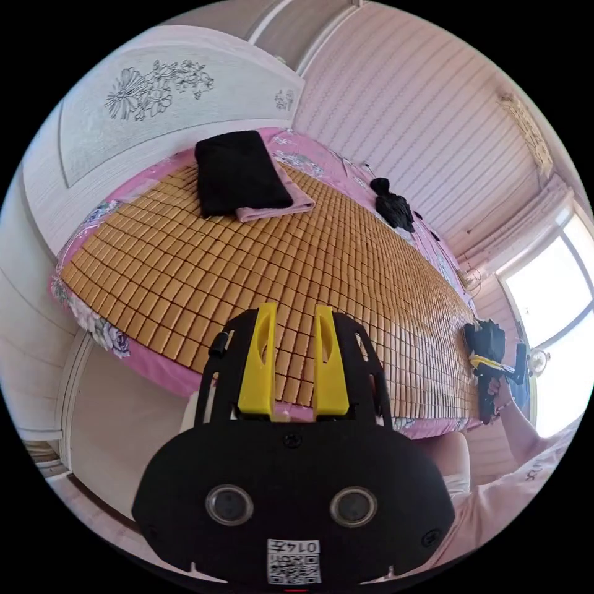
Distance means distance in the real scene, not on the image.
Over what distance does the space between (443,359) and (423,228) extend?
4.090ft

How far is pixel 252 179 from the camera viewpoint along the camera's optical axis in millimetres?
345

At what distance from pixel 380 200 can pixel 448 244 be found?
4.864 ft

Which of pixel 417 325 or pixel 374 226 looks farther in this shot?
pixel 374 226

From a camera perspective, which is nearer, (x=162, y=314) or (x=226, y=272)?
(x=162, y=314)

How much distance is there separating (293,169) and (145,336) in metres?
0.775

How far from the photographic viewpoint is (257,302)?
0.286 metres

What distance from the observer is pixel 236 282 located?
28.7 centimetres

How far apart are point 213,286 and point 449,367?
786mm

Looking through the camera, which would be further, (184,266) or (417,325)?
(417,325)

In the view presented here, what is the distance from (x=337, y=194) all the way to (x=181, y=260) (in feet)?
2.188

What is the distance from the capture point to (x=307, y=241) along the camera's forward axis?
415mm

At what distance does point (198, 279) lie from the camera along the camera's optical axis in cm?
25.8

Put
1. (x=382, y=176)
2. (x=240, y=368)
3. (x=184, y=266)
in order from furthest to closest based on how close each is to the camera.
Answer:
(x=382, y=176), (x=184, y=266), (x=240, y=368)

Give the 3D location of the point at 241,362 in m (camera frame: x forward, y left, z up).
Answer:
(0.077, 0.027, -0.028)

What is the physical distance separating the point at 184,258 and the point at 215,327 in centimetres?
13.7

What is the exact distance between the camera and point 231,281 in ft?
0.932

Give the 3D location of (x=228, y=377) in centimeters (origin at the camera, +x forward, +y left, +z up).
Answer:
(7.0, 3.1, -3.3)

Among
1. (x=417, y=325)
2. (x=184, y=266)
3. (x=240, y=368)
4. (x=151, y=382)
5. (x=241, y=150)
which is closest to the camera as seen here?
(x=240, y=368)

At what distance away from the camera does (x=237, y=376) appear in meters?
0.071

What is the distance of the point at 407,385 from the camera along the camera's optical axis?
13.66 inches

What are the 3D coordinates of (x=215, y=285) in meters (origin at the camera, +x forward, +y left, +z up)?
(0.268, 0.136, 0.028)

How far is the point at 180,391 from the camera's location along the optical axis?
200mm
